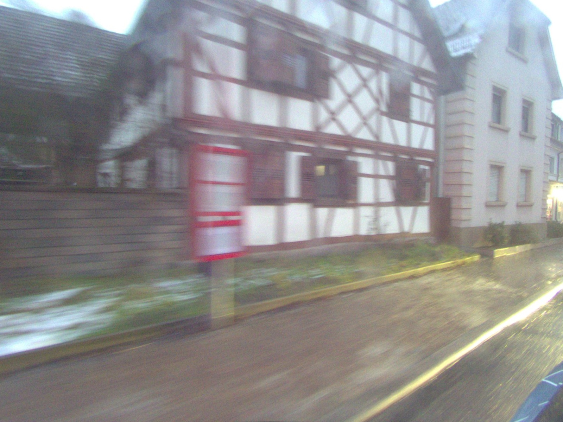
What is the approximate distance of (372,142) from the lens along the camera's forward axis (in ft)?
29.0

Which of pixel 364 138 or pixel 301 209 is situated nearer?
pixel 301 209

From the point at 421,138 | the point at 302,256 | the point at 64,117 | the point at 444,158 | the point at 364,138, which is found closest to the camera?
the point at 64,117

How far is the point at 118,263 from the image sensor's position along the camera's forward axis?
18.2 ft

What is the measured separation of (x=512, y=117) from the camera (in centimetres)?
1306

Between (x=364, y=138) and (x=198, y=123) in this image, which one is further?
(x=364, y=138)

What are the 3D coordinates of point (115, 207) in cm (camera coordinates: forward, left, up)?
(552, 265, 6)

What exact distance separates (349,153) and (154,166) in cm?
457

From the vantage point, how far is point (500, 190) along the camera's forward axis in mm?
13062

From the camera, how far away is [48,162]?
5729mm

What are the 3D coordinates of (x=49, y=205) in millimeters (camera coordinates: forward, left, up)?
(5011, 3379, 76)

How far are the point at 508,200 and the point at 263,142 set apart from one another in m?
10.6

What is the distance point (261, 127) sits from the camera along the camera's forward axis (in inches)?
273

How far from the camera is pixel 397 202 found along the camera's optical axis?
9608 millimetres

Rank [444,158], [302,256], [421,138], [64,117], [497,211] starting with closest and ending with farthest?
[64,117], [302,256], [421,138], [444,158], [497,211]

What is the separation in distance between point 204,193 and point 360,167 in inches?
222

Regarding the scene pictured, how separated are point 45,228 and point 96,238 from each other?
690mm

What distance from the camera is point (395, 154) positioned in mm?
9619

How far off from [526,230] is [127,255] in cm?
1389

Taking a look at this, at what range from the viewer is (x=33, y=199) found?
4932mm

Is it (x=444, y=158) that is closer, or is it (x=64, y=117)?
(x=64, y=117)

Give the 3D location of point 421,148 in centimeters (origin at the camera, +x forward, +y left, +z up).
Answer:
(1012, -402, 173)

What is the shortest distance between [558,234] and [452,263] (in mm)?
11672
